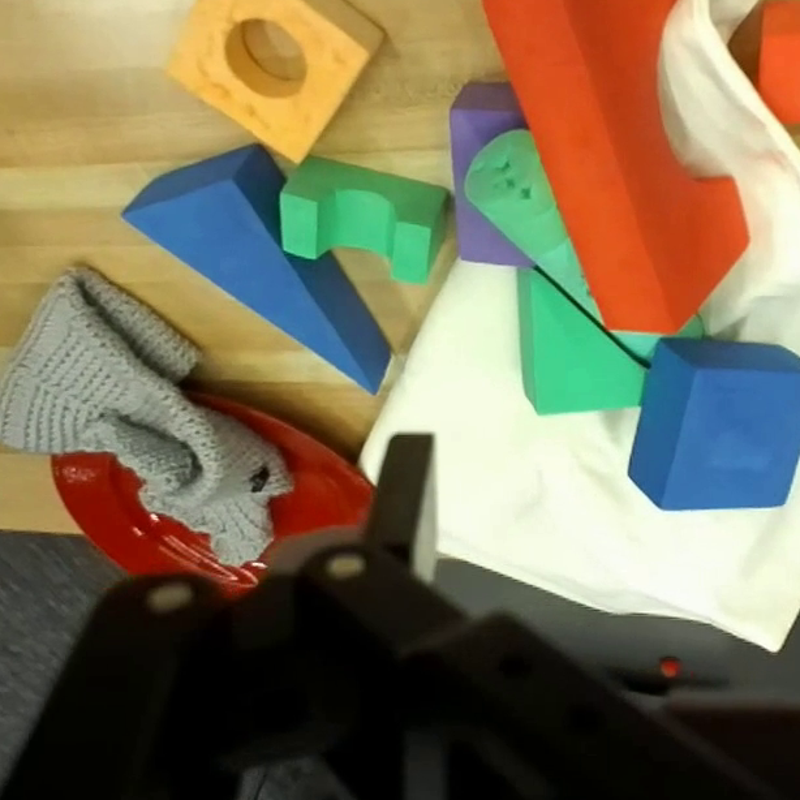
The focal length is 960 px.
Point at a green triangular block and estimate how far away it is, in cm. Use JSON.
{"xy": [568, 349], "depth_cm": 46.9}
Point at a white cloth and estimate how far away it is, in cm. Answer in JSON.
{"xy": [524, 487], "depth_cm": 56.7}
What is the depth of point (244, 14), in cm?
42.7
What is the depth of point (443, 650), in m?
0.091
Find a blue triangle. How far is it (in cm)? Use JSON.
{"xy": [249, 246], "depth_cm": 49.6}
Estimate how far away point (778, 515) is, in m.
0.535
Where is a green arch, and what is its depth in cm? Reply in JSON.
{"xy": [360, 205], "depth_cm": 48.5}
